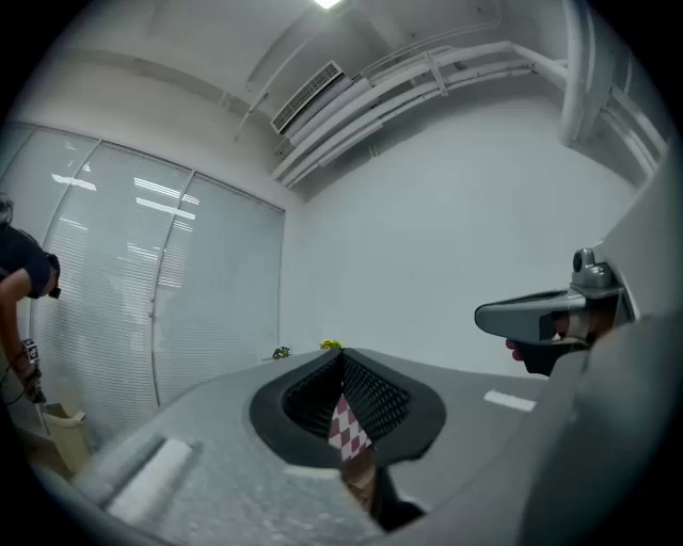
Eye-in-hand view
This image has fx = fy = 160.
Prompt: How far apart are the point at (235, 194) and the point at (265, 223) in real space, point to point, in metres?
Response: 0.442 m.

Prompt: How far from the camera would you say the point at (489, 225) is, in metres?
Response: 0.785 m.

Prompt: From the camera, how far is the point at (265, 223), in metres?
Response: 1.626 m.

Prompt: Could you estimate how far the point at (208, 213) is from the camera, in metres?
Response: 1.158 m.

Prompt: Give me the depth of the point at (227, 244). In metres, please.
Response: 1.273 m.

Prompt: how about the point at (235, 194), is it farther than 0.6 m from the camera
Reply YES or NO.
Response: YES.

